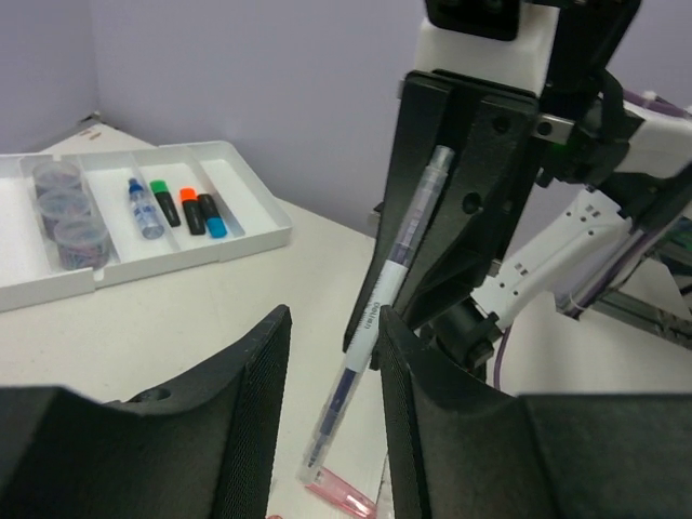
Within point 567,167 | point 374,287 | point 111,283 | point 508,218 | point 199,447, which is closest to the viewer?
point 199,447

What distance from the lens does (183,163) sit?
0.80m

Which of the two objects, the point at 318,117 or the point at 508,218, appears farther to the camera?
the point at 318,117

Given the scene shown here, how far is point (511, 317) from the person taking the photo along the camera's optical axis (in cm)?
50.8

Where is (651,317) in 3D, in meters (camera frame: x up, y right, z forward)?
(-0.118, 0.645, 0.899)

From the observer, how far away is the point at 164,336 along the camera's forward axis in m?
0.54

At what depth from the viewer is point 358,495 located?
1.503 ft

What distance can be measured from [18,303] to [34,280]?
3.7 centimetres

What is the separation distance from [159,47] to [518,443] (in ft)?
2.95

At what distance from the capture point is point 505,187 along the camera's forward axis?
0.18 m

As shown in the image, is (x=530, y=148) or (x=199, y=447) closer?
(x=199, y=447)

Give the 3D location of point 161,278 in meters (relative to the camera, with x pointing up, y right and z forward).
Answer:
(-0.022, -0.272, 0.599)

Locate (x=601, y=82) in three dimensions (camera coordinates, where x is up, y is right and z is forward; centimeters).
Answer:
(10.7, 14.9, 24.9)

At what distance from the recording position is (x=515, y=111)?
163mm

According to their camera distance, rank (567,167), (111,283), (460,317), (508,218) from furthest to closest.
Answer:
(111,283) → (460,317) → (567,167) → (508,218)

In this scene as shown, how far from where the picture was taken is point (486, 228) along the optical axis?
20.1 cm

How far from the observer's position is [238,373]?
0.08 m

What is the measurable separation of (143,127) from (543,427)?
3.245ft

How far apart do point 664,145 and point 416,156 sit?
313 mm

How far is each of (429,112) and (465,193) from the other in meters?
0.04

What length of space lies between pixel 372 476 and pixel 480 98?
17.52 inches

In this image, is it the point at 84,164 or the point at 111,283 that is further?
the point at 84,164

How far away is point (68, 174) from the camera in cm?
61.7
